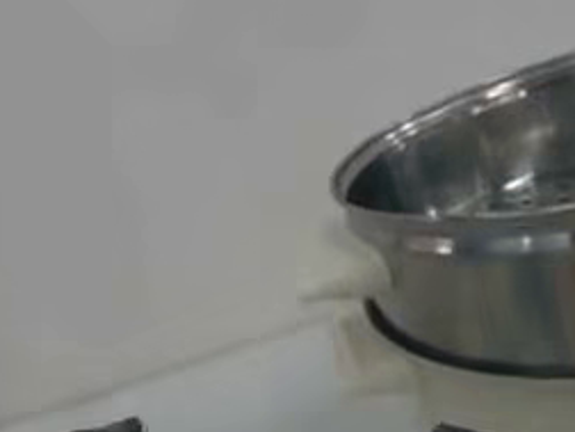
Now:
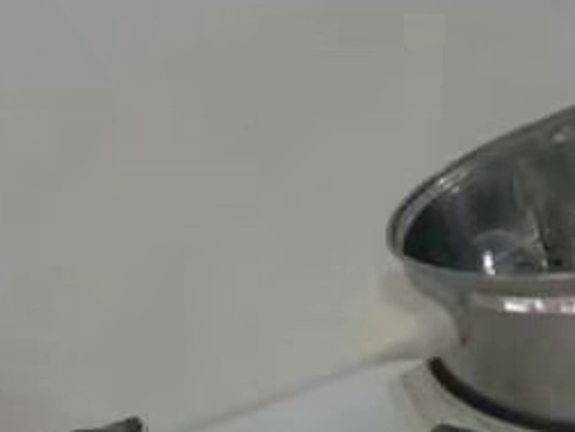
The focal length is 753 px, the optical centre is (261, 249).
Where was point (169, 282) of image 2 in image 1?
[130, 232]
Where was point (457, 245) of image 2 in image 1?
[402, 198]
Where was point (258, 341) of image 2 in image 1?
[216, 293]
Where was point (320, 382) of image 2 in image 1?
[275, 335]
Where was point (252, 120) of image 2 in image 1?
[216, 73]
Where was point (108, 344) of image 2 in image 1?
[67, 291]
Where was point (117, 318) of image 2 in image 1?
[77, 266]
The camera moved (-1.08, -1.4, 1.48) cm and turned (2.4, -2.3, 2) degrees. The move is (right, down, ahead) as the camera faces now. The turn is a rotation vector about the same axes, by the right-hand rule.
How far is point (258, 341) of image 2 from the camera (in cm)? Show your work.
In image 1: (216, 293)
Lens distortion: small
With the camera's turn undone = (216, 293) rotated by (-2.4, 2.3, -2) degrees = (248, 326)
Shift in y = 326 - 341 = -15 px
Pixels from centre = 326 - 249 = 77 px
Depth = (focal length * move down - pixels from centre * move ahead) / shift = (753 * (-1.4) - 77 * 1.48) / (-15) = (-1054.2 - 113.96) / (-15) = -1168.16 / (-15) = 77.9 cm
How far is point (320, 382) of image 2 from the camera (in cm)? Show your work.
In image 1: (275, 335)
Lens distortion: small
With the camera's turn undone = (275, 335) rotated by (-2.4, 2.3, -2) degrees = (309, 366)
Shift in y = 366 - 382 = -16 px
Pixels from centre = 366 - 249 = 117 px
Depth = (focal length * move down - pixels from centre * move ahead) / shift = (753 * (-1.4) - 117 * 1.48) / (-16) = (-1054.2 - 173.16) / (-16) = -1227.36 / (-16) = 76.7 cm
